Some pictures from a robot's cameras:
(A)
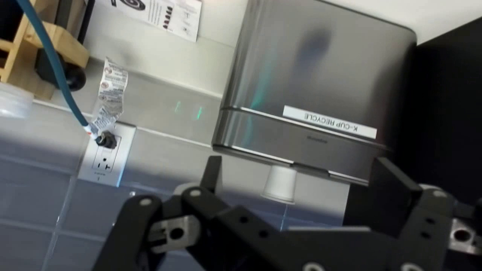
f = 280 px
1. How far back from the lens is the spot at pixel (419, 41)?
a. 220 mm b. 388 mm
b. 388 mm
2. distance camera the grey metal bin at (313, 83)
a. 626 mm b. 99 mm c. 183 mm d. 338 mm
d. 338 mm
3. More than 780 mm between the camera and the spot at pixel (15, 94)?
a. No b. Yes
a. No
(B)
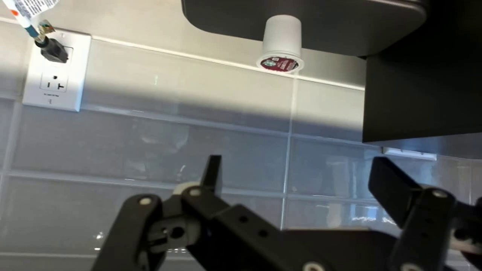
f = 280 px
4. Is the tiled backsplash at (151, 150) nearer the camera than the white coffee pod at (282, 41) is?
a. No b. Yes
a. No
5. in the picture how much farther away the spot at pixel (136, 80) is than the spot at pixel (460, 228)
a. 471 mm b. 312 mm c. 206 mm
b. 312 mm
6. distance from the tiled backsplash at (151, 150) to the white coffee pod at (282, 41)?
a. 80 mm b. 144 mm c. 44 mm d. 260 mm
d. 260 mm
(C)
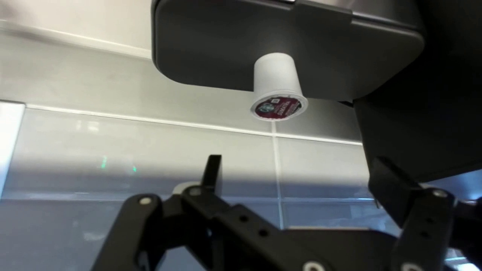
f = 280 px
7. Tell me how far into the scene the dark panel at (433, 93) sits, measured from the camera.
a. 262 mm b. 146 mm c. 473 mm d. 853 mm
a. 262 mm
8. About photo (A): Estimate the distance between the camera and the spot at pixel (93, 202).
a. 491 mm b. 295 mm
a. 491 mm
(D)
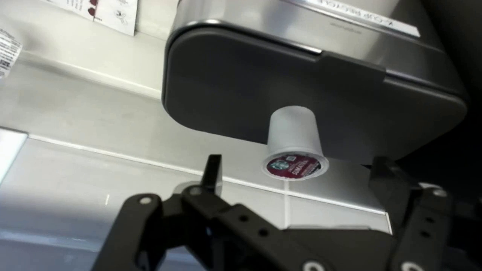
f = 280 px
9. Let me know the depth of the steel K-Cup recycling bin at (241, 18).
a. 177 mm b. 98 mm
a. 177 mm
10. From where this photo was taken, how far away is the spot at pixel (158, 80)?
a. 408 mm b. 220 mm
a. 408 mm
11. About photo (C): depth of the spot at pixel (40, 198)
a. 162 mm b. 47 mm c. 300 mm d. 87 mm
c. 300 mm
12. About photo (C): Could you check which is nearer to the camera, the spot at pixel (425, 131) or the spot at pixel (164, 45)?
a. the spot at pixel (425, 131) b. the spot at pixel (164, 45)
b. the spot at pixel (164, 45)
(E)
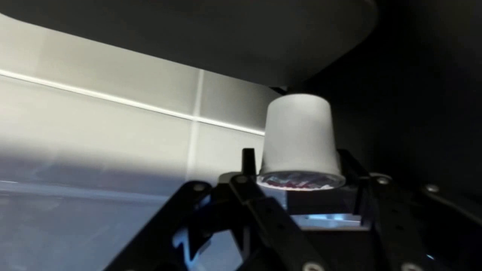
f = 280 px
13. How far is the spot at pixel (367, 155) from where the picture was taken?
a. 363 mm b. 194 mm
b. 194 mm
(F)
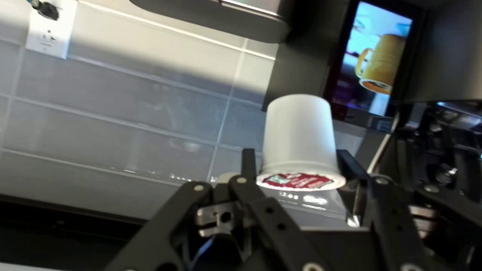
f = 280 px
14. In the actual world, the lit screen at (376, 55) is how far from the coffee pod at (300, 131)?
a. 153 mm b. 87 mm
a. 153 mm
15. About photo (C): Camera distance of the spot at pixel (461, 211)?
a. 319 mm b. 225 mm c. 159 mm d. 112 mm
d. 112 mm
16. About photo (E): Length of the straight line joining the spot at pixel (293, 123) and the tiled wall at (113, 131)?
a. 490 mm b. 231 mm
b. 231 mm
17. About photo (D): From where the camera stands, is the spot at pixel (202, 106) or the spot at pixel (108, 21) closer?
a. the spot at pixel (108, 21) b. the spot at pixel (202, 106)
b. the spot at pixel (202, 106)
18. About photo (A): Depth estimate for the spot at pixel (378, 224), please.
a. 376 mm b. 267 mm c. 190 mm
a. 376 mm
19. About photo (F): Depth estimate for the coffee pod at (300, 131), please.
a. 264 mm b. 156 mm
b. 156 mm
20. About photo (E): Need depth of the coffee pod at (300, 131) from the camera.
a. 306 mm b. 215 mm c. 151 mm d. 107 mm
c. 151 mm
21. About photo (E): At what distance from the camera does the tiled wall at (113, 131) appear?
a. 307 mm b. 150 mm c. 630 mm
a. 307 mm
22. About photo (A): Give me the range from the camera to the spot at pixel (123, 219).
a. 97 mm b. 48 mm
a. 97 mm
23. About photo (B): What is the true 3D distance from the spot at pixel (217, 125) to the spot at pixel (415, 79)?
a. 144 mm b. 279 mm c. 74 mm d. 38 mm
b. 279 mm
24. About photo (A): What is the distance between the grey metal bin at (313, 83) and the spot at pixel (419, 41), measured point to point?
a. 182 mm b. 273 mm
a. 182 mm
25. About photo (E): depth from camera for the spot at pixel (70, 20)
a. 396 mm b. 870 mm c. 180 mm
c. 180 mm
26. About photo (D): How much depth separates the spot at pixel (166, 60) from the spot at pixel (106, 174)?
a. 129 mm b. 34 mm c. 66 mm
a. 129 mm
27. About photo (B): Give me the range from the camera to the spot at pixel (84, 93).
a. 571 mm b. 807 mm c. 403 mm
c. 403 mm
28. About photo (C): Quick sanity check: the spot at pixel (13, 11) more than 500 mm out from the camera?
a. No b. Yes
a. No
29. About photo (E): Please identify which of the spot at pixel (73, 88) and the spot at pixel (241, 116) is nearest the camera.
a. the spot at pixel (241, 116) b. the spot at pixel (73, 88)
b. the spot at pixel (73, 88)
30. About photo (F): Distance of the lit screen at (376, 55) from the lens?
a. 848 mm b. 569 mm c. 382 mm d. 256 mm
d. 256 mm
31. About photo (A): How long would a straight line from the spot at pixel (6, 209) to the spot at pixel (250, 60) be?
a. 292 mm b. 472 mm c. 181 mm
b. 472 mm
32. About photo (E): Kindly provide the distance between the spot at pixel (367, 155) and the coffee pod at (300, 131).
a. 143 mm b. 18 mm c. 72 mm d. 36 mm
c. 72 mm
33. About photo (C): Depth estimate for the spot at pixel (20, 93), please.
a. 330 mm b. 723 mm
a. 330 mm
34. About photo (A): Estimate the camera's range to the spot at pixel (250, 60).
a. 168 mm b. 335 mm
b. 335 mm
